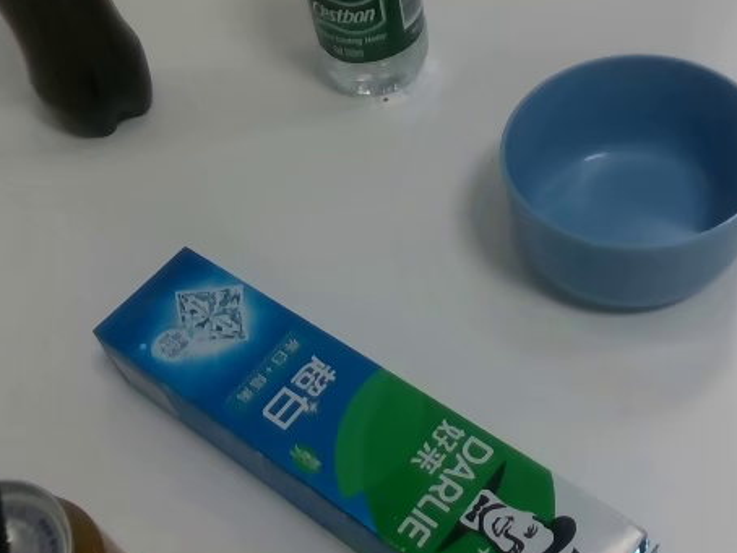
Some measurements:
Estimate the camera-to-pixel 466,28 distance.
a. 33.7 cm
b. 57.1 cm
b.
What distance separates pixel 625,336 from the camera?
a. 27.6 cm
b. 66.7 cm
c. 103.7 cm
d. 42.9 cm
d.
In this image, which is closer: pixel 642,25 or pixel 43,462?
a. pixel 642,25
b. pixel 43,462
b.
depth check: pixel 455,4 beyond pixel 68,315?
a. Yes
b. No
a.
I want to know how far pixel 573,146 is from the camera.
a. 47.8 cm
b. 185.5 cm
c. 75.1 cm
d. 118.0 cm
a.
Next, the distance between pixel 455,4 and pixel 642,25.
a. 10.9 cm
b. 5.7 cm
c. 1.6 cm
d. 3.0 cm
a.
